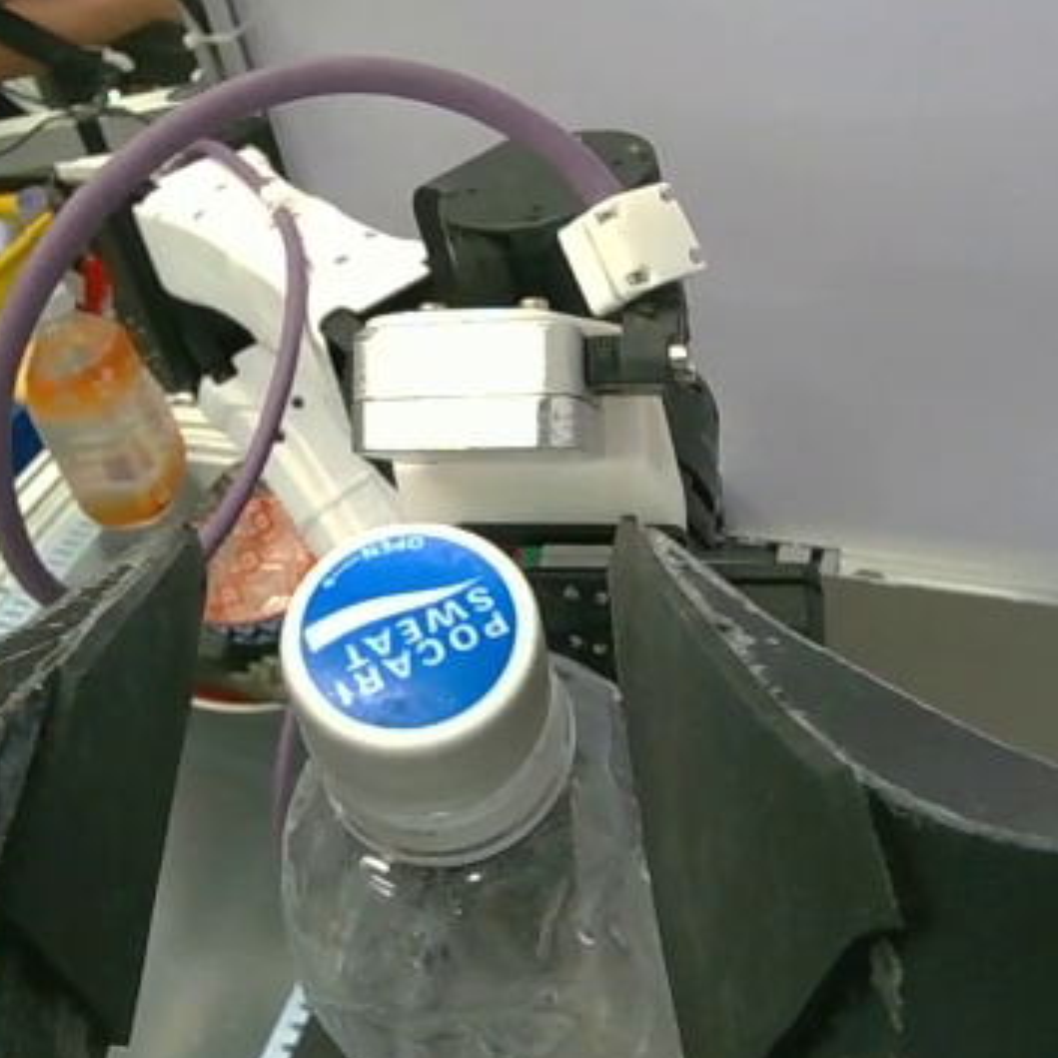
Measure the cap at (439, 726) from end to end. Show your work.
True size ≈ 4.1 cm
Edges: (374, 531), (482, 855)
Size in pixels = √((482 - 374)² + (855 - 531)²) = 342 px
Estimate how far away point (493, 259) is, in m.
0.280
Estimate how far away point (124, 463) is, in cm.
90.4
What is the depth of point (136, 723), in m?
0.109
